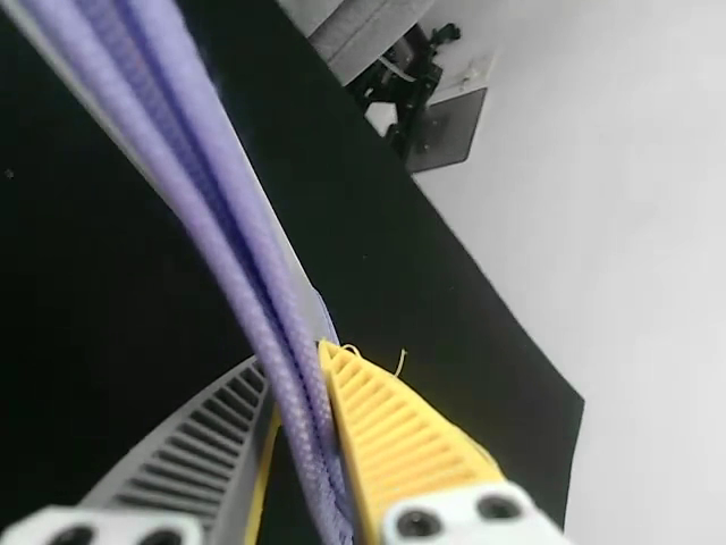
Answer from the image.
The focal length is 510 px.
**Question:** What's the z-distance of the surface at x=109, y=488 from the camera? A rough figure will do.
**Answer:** 8 cm

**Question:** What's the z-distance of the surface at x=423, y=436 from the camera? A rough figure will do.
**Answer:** 9 cm

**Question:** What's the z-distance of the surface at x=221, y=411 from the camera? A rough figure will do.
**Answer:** 10 cm

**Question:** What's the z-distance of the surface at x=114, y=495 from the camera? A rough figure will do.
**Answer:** 7 cm

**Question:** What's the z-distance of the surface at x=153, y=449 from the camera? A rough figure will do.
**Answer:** 8 cm

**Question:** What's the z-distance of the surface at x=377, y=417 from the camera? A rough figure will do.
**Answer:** 10 cm

